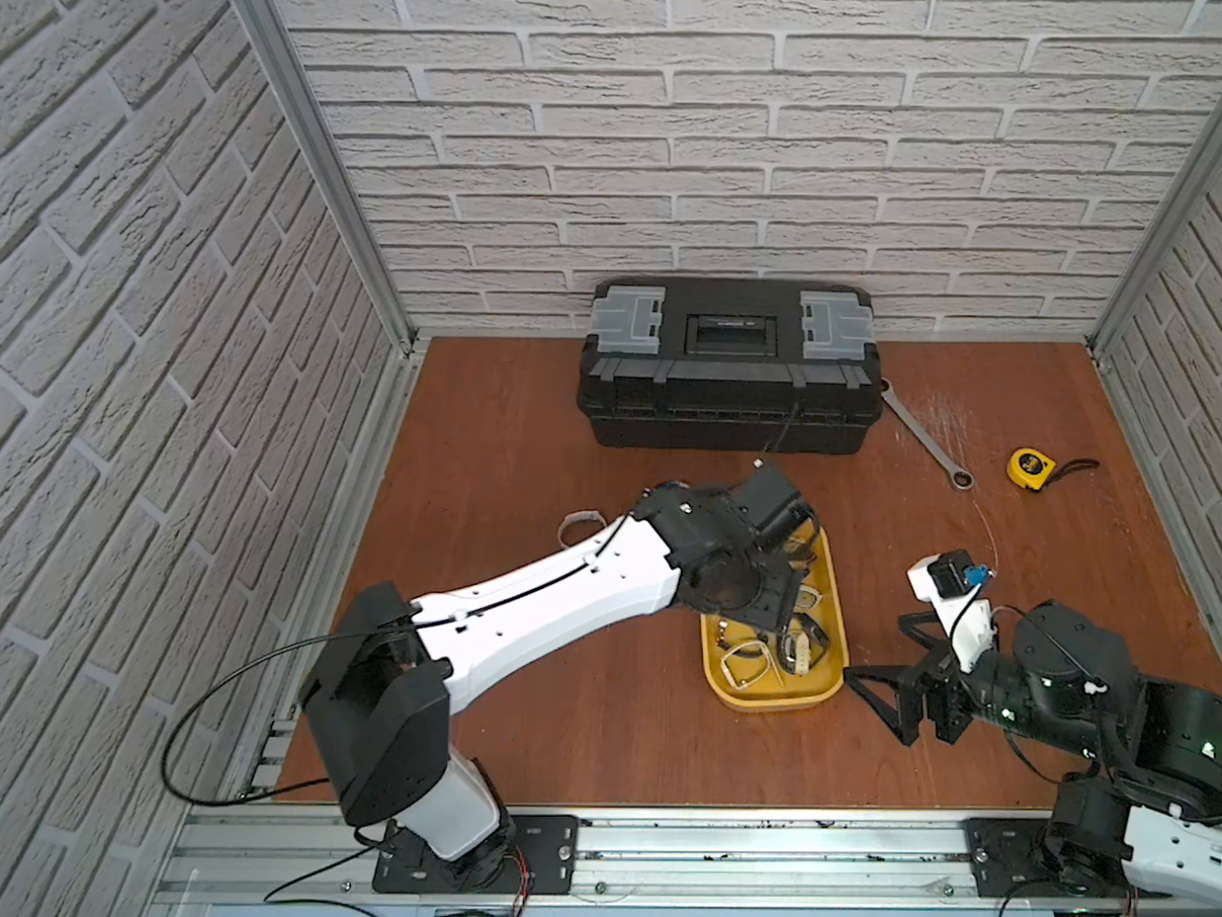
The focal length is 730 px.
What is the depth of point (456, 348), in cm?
122.4
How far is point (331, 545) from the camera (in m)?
1.038
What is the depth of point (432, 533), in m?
0.997
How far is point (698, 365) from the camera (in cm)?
95.9
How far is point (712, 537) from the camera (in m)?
0.564
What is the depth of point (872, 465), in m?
1.072
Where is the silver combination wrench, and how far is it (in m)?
(961, 479), 1.054 m
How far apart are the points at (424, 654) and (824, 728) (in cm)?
54.5
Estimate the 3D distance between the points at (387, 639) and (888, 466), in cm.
75.8
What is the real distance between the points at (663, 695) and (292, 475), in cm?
55.7
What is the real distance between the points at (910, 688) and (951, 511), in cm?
47.8
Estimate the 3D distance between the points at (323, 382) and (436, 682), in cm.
74.7
